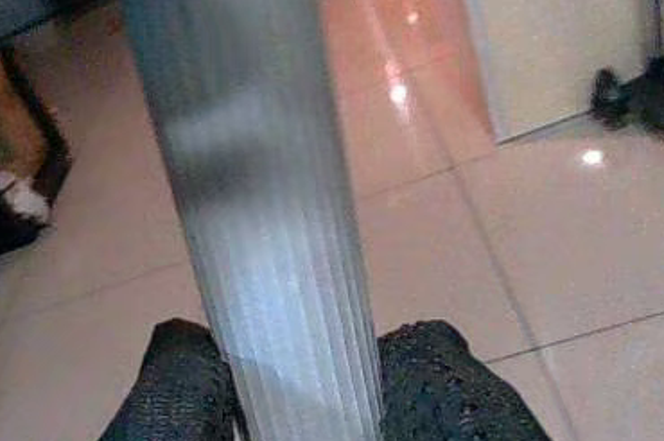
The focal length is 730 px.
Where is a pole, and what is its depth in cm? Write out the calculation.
Pixel: (261, 314)
Endpoints: (204, 311), (365, 285)
Apparent span = √((365 − 204)² + (311 − 285)²) = 163 px
Real span ≈ 2.0 cm
Depth = focal length × real span / apparent span = 730 × 2.0 / 163 = 9.0 cm
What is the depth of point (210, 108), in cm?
7.2
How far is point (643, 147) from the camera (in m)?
1.064
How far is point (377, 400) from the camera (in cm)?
9.2
